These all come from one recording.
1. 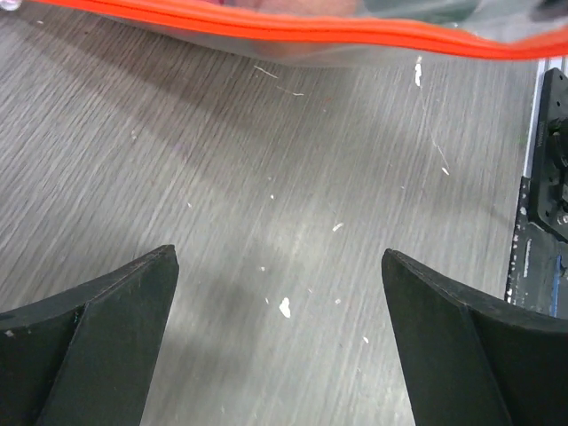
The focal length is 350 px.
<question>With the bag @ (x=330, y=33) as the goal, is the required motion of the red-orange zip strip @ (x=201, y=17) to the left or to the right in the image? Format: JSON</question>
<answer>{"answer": "right"}</answer>
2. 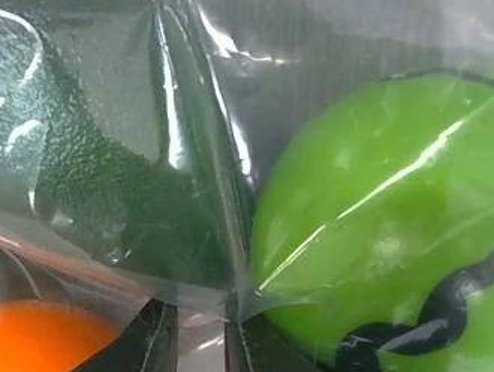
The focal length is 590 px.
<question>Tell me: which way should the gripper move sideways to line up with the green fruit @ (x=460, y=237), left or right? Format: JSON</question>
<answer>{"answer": "right"}</answer>
